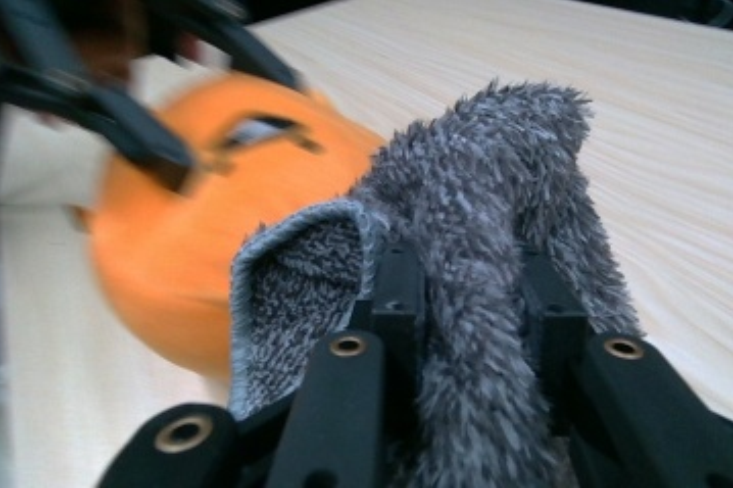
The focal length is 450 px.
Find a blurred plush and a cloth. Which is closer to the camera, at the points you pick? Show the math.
Blurred plush: at (158, 252), depth: about 13.3 cm
Cloth: at (495, 190), depth: about 9.3 cm
Compare the depths: 9.3 < 13.3
Answer: cloth
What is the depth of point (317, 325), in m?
0.097
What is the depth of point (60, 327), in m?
0.222
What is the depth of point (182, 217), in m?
0.134
